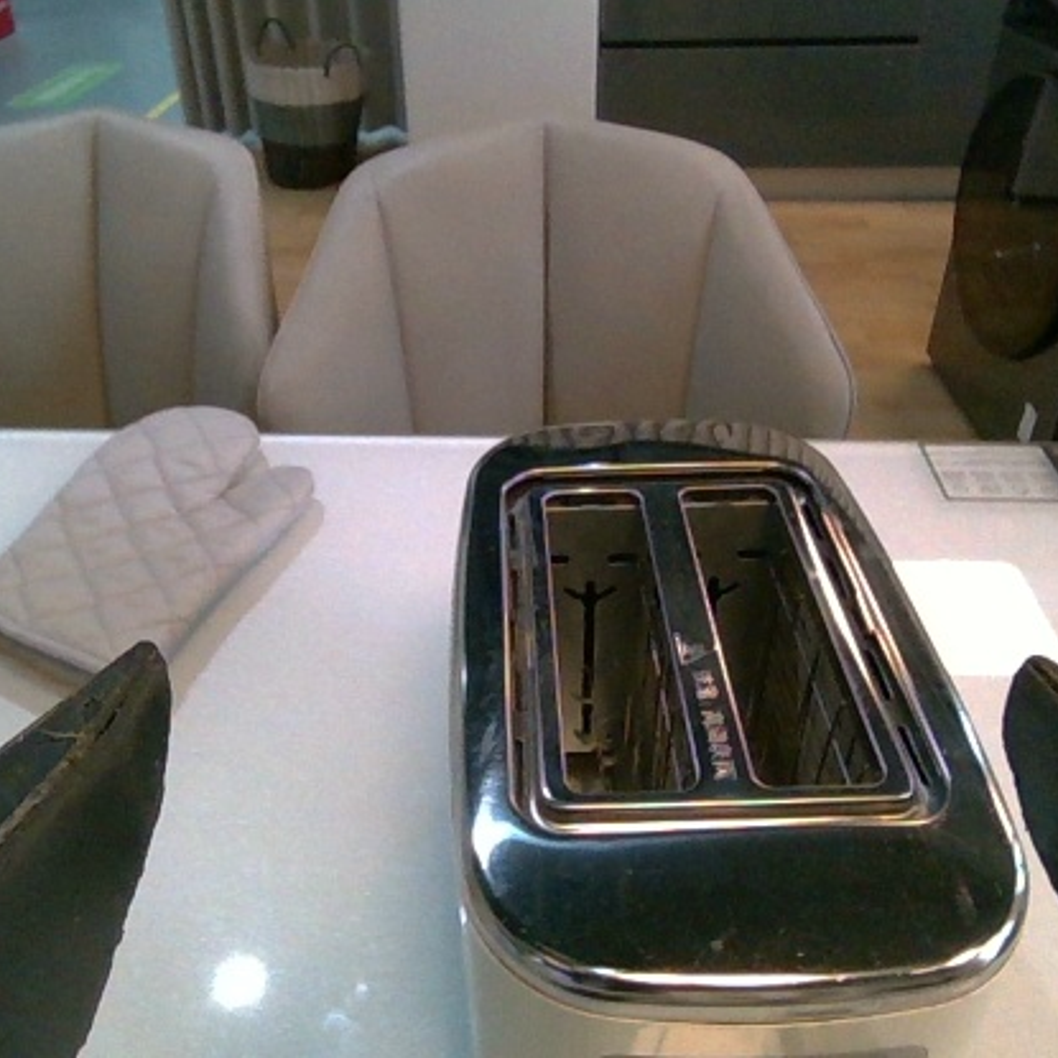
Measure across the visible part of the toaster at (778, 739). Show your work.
Real size ≈ 15.1 cm
Edge pixels: (455, 739), (975, 739)
Size in the image = 975 − 455 = 520 px
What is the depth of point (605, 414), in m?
0.94
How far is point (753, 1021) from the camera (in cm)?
24.5
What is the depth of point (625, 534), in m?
0.41
